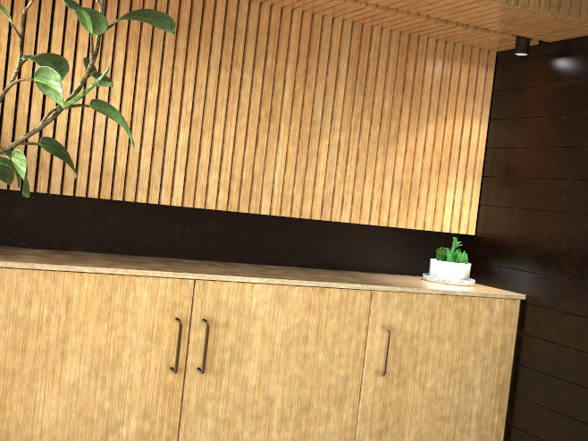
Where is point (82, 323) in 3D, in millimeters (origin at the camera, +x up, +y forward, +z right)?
(-578, 4388, -1187)

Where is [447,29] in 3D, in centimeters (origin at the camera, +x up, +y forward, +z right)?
(134, 563, 107)

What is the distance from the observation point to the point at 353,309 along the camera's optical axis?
16.9 feet

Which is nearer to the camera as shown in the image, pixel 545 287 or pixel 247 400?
pixel 247 400

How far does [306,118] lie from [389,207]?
952mm

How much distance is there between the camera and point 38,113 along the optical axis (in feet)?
15.7

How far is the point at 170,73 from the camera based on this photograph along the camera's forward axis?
16.8 feet

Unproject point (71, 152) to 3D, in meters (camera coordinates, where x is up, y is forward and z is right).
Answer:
(0.43, 4.88, -1.39)

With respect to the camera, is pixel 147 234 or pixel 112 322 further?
pixel 147 234

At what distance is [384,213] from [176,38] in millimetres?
1981

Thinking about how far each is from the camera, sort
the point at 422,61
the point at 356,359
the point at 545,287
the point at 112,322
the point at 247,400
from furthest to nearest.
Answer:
the point at 422,61, the point at 545,287, the point at 356,359, the point at 247,400, the point at 112,322

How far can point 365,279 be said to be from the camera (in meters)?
5.51

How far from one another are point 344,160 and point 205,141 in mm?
1067

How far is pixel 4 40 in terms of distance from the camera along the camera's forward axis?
4657mm

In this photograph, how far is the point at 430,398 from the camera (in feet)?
17.9

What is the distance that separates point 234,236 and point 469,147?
1.98m

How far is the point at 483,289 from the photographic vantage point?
5.80 metres

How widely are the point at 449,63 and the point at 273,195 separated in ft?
5.72

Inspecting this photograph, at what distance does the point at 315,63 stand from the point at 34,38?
6.28 ft

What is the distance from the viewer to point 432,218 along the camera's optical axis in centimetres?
609

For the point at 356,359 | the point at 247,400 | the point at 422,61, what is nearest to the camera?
the point at 247,400

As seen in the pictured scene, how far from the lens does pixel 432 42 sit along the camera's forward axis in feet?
19.6

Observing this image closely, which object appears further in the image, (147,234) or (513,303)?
(513,303)
